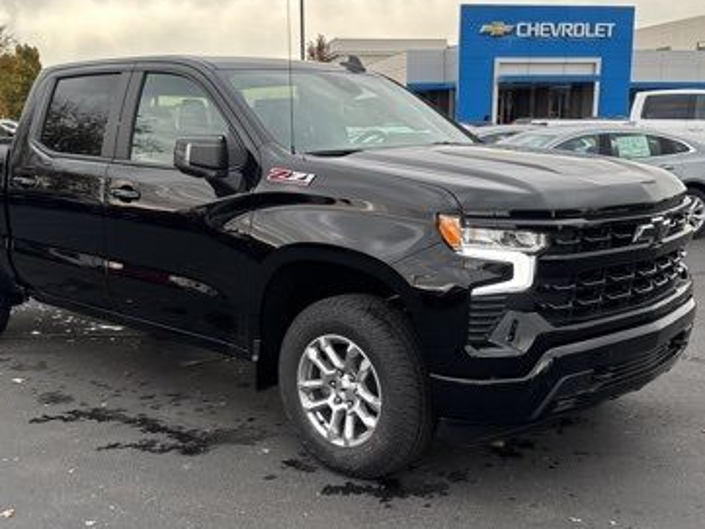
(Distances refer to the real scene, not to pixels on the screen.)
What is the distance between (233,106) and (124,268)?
1.17m

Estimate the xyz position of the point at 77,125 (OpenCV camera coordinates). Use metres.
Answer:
(-1.68, -0.84, 5.58)

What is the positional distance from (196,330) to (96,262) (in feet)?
2.88

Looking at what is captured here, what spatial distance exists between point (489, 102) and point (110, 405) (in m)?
42.4

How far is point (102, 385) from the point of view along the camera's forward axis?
5697 millimetres

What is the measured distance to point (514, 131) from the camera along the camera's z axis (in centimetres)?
1447

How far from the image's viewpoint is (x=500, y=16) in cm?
4513

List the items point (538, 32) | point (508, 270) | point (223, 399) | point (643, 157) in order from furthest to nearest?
point (538, 32) → point (643, 157) → point (223, 399) → point (508, 270)

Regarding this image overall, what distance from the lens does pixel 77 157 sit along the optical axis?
5474 mm

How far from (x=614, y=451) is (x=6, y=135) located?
5.37 metres

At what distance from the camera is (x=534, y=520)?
386 cm

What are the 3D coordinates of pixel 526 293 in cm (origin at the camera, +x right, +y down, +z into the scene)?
(70, 12, 372)

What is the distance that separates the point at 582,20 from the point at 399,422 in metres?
44.5

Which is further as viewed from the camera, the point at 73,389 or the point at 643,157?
the point at 643,157

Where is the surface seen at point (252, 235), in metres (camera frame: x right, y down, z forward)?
(-0.48, -0.14, 4.40)

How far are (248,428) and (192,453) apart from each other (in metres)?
0.45

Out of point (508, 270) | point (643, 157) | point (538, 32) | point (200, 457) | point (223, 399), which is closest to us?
point (508, 270)

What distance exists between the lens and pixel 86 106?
5.55 m

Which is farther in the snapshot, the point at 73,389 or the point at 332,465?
the point at 73,389

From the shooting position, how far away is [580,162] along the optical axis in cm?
455

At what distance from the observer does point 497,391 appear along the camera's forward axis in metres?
3.70

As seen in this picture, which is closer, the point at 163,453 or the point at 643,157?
the point at 163,453

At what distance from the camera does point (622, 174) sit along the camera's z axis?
14.1ft
